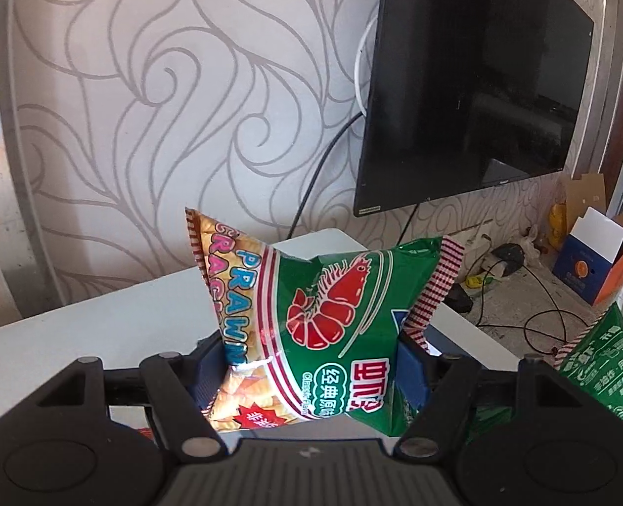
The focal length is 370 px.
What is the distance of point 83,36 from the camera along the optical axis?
30.0cm

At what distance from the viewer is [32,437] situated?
0.169 ft

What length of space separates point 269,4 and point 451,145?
389 mm

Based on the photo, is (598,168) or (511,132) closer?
(511,132)

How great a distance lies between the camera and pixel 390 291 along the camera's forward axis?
5.40 inches

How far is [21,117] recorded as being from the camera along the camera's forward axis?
301 millimetres

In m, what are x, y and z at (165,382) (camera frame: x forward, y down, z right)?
(0.084, 0.032, -0.037)

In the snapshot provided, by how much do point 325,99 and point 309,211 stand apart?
0.188 metres

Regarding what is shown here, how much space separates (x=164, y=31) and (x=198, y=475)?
44.8cm

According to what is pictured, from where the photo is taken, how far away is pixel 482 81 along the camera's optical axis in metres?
0.565

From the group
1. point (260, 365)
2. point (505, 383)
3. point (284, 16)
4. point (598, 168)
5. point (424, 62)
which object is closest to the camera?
point (505, 383)

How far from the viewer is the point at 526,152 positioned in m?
0.790

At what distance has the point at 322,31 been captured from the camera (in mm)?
459

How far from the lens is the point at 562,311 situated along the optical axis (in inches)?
37.33

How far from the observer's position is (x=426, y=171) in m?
0.601

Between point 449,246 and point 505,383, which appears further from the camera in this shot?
point 449,246

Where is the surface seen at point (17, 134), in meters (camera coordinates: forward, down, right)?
(0.304, -0.134, -0.334)

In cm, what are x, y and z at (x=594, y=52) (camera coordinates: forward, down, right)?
(100.6, -81.9, 115.7)

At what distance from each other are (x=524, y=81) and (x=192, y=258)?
753 mm

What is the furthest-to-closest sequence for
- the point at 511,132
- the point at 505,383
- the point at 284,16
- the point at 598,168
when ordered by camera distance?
the point at 598,168, the point at 511,132, the point at 284,16, the point at 505,383

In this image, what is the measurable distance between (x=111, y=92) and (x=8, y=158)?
146 millimetres

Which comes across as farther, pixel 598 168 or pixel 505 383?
pixel 598 168

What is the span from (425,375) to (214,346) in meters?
0.071
